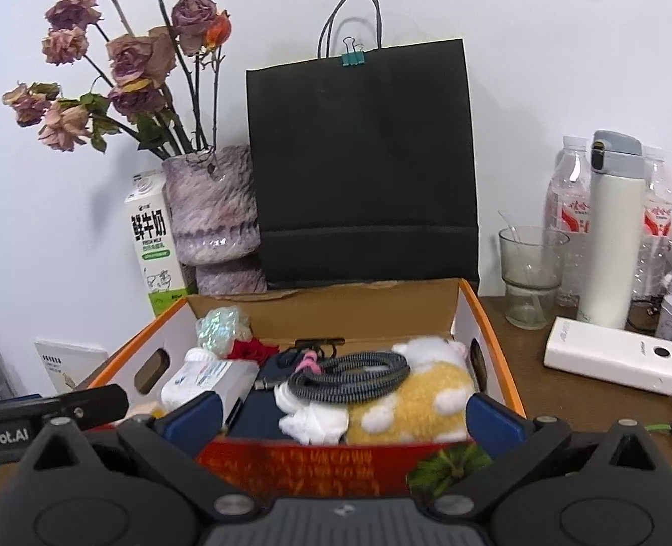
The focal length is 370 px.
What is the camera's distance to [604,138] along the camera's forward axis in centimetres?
28.3

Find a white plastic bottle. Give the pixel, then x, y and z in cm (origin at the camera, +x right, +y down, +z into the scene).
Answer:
(208,378), at (-11.2, 9.1, 30.5)

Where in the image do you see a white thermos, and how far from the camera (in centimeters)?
(609,224), 30.5 centimeters

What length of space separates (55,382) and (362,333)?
3.835 ft

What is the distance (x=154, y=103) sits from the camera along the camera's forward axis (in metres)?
0.358

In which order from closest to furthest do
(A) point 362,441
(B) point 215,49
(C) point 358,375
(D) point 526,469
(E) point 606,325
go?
(D) point 526,469, (A) point 362,441, (C) point 358,375, (B) point 215,49, (E) point 606,325

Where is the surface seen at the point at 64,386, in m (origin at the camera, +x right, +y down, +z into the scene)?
(-0.904, 0.351, 0.957)

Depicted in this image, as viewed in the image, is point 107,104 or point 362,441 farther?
point 107,104

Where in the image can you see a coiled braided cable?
[355,378]

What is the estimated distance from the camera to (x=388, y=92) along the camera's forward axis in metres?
0.363

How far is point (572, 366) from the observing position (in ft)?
0.998

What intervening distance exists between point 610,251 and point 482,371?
0.199m

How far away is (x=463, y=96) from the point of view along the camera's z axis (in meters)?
0.327

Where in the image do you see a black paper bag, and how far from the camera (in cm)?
(362,165), 39.6 cm

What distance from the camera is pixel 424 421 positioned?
0.227 metres

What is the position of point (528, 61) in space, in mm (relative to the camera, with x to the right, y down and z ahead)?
(247, -285, 388)

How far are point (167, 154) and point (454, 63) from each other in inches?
14.77

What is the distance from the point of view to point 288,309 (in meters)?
0.422

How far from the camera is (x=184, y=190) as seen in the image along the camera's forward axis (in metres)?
0.438

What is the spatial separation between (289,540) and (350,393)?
0.204m

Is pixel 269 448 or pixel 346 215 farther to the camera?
pixel 346 215

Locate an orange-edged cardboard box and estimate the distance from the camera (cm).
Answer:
(486,331), 28.0 cm

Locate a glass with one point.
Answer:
(531, 275)
